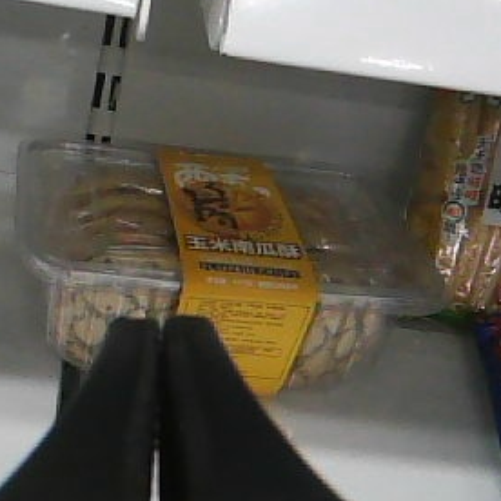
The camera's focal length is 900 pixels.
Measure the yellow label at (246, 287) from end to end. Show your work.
Physical size ~ 15.1 cm
Endpoints: (228, 157), (261, 394)
Apparent size = sqrt((261 - 228)**2 + (394 - 157)**2) = 239 px
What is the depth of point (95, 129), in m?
0.654
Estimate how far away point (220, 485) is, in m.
0.078
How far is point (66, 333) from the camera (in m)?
0.493
